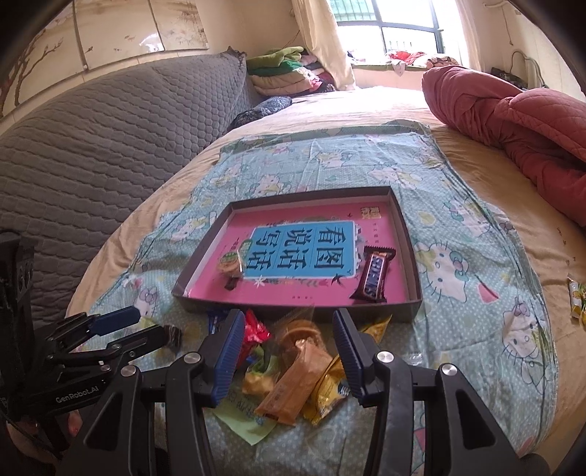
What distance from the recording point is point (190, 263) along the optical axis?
320mm

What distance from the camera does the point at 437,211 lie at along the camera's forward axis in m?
0.314

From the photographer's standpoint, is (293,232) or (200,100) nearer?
(293,232)

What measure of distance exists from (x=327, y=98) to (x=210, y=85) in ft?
2.449

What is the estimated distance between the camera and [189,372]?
66 mm

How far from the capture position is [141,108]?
1.979 ft

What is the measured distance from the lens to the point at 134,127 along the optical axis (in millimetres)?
591

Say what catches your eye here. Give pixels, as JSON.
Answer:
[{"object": "quilted headboard", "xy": [91, 154]}]

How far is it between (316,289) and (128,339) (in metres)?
0.205

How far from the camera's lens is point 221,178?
0.594 metres

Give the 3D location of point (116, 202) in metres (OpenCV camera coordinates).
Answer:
(-0.564, -0.176, 0.553)

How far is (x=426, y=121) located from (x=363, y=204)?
634 mm

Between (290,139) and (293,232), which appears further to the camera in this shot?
(290,139)

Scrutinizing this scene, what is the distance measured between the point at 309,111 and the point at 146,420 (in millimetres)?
1213

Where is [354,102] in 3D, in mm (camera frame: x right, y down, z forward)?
(345, -825, 965)

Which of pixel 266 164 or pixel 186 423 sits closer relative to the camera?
pixel 186 423

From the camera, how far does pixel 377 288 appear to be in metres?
0.221

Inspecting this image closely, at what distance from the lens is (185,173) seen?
700 millimetres
